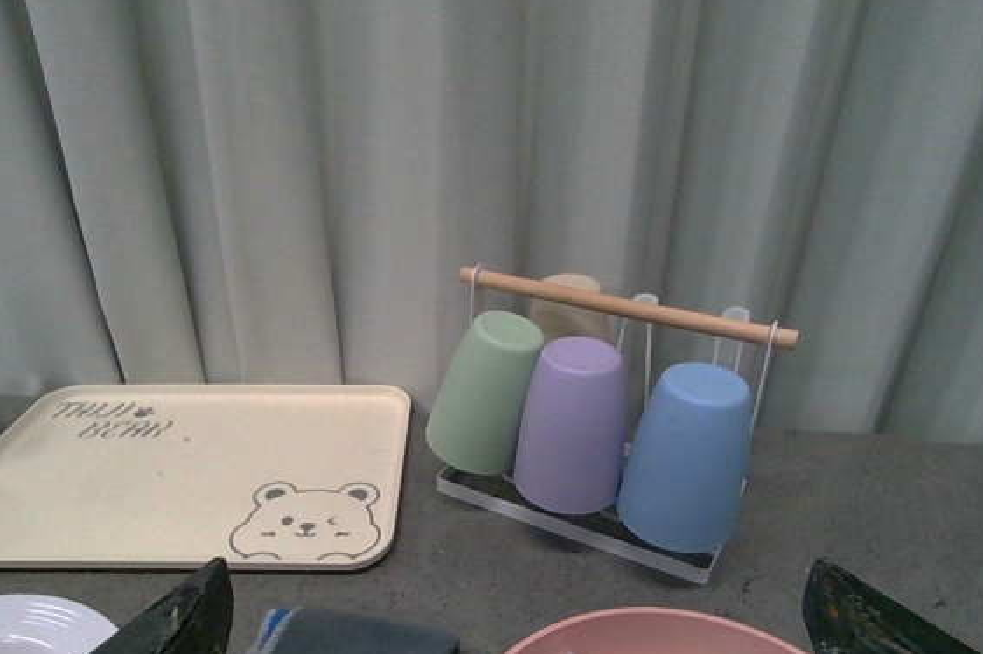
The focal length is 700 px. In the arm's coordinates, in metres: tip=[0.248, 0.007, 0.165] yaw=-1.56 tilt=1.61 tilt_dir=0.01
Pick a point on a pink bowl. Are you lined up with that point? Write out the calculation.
Pink bowl: pixel (641, 632)
Spot straight below the gripper: below the image
Gap right in the image ≈ 0.082 m
Gap up in the image ≈ 0.179 m
Image right, in the arm's axes = (cos(yaw), sin(yaw)) = (cos(-1.56), sin(-1.56)) = (0.011, -1.000)
Image up, in the arm's axes = (-sin(yaw), cos(yaw)) = (1.000, 0.011)
Move = gap right · image right + gap up · image up = 0.082 · (0.011, -1.000) + 0.179 · (1.000, 0.011) = (0.180, -0.080) m
Goal = tip + move = (0.248, 0.007) + (0.180, -0.080) = (0.428, -0.073) m
Distance to move = √(0.180² + (-0.080)²) = 0.197 m
Lined up (within 0.02 m)? 0.197 ≥ 0.02, so no
